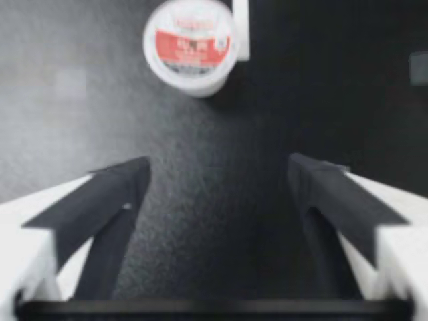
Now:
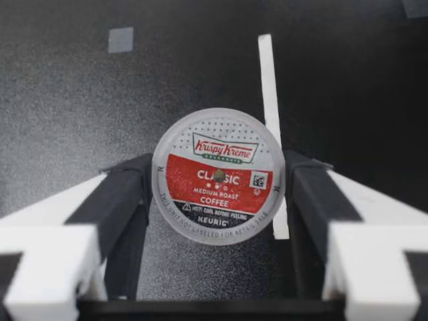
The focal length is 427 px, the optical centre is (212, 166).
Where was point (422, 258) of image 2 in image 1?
out of view
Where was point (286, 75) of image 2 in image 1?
out of view
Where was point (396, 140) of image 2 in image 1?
out of view
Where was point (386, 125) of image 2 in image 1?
out of view
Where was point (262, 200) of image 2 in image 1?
moved
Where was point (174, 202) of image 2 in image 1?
moved
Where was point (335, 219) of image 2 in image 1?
on the gripper
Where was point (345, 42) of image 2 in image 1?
out of view
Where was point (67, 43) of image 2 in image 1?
out of view
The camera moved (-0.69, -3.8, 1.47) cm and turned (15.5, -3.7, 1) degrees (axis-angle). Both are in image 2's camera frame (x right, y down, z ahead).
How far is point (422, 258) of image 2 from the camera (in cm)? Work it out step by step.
Match in image 1: out of view, so can't triangulate
Estimated depth ≈ 6.2 cm
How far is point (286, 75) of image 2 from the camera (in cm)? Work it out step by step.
Match in image 1: out of view, so can't triangulate
Estimated depth ≈ 29.0 cm
